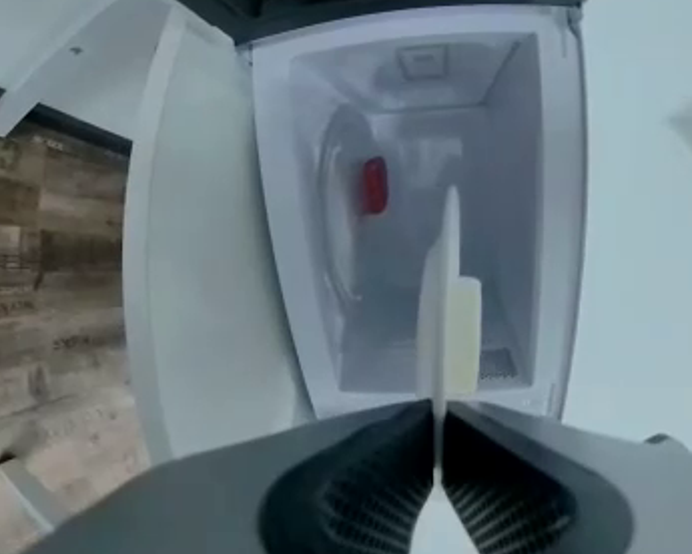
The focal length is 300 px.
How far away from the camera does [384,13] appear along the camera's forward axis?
15.4 cm

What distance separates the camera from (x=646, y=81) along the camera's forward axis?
1.139 ft

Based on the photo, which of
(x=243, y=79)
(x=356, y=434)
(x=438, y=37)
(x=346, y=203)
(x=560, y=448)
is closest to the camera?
(x=560, y=448)

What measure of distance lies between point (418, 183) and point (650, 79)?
1.904 ft

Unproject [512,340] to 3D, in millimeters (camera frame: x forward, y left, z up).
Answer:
(264, -159, -66)

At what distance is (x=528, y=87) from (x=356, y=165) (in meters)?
0.190

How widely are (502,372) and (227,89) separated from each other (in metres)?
0.309

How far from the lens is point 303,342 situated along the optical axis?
0.249 m

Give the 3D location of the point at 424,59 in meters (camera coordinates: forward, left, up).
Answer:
(0.252, -0.066, 0.217)

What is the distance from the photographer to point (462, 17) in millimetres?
141

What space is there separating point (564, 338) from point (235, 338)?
243 mm

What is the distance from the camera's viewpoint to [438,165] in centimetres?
39.6

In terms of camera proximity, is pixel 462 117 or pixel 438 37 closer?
pixel 438 37

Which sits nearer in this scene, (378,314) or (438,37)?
(438,37)

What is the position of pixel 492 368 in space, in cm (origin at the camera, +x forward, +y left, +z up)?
(24.7, -12.8, -8.6)

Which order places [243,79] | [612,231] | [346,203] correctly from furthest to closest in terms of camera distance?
[612,231] → [346,203] → [243,79]

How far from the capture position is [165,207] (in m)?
0.163

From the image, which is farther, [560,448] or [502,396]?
[502,396]

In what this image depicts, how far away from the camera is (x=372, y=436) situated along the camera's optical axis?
0.083 metres

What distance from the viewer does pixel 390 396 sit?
0.825 feet

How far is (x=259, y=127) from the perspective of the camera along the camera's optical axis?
0.206 m

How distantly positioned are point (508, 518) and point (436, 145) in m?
0.418

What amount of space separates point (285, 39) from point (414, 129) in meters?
0.253
